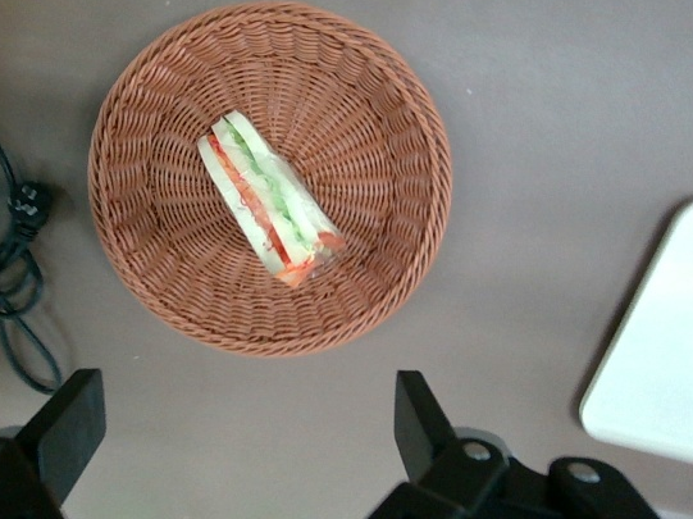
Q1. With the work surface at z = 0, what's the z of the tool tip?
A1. 305mm

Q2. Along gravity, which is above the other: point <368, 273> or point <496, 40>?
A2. point <368, 273>

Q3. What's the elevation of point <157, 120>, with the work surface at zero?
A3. 16mm

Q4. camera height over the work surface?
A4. 447mm

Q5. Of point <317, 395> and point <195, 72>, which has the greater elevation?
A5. point <195, 72>

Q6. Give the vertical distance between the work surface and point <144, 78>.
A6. 50mm

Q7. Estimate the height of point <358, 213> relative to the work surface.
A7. 16mm

